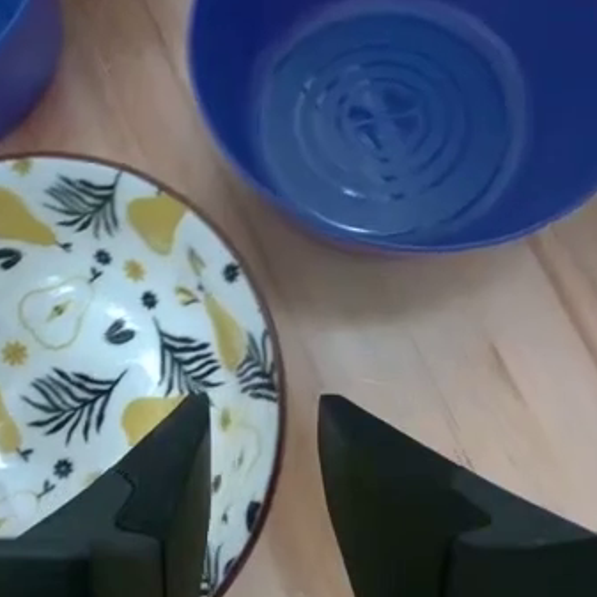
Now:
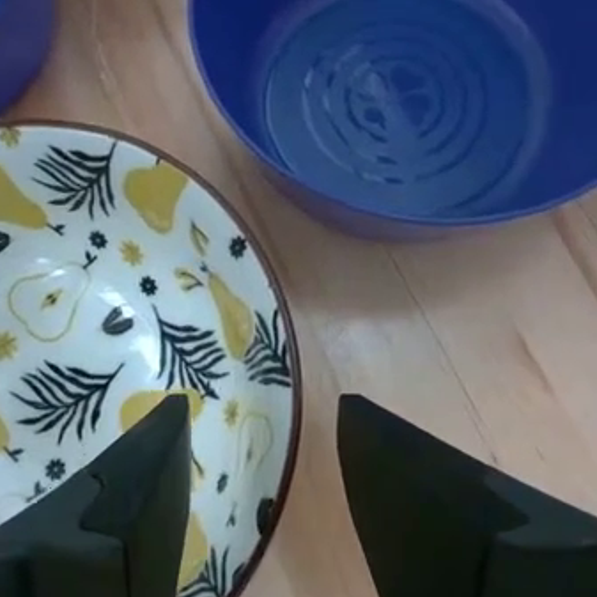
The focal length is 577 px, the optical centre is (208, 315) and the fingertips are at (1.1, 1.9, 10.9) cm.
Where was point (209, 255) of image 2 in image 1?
[205, 277]
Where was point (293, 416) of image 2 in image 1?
[279, 428]
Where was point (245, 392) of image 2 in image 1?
[237, 402]
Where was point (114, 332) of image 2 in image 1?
[117, 341]
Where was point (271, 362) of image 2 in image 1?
[260, 378]
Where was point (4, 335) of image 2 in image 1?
[15, 344]
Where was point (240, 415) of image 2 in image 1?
[232, 422]
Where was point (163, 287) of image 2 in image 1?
[163, 302]
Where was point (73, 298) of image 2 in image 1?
[79, 310]
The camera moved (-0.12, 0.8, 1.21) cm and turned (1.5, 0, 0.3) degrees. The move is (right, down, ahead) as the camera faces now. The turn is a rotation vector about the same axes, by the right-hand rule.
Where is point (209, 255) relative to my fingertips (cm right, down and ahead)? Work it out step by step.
In image 1: (205, 277)
Lens distortion: small
With the camera's turn undone = (205, 277) rotated by (-1.5, 0, -0.3) degrees = (205, 292)
Parallax in y = 292 - 255 = 37 px
Pixels from centre = 292 - 315 = -23 px
Depth = (focal length × move down - pixels from centre × move ahead) / parallax = (577 × 0.8 - (-23) × 1.21) / 37 = (461.6 - (-27.83)) / 37 = 489.43 / 37 = 13.2 cm
Right of the camera = (x - centre x) × depth / focal length = (209 - 208) × 13.2 / 577 = 0.0 cm
Down from the camera = (y - centre y) × depth / focal length = (255 - 315) × 13.2 / 577 = -1.4 cm
Offset = (right, down, depth) - fingertips = (0.0, -1.4, 13.2) - (1.1, 1.9, 10.9) = (-1.1, -3.3, 2.3) cm
Between the fingers? no
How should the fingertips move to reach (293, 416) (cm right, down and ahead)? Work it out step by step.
In image 1: (279, 428)
Lens distortion: small
With the camera's turn undone = (279, 428) rotated by (-1.5, 0, -0.3) degrees = (280, 443)
Parallax in y = 443 - 416 = 27 px
Pixels from centre = 443 - 315 = 128 px
Depth = (focal length × move down - pixels from centre × move ahead) / parallax = (577 × 0.8 - 128 × 1.21) / 27 = (461.6 - 154.88) / 27 = 306.72 / 27 = 11.4 cm
Right of the camera = (x - centre x) × depth / focal length = (293 - 208) × 11.4 / 577 = 1.7 cm
Down from the camera = (y - centre y) × depth / focal length = (416 - 315) × 11.4 / 577 = 2.0 cm
Offset = (right, down, depth) - fingertips = (1.7, 2.0, 11.4) - (1.1, 1.9, 10.9) = (0.6, 0.1, 0.5) cm
Between the fingers? yes
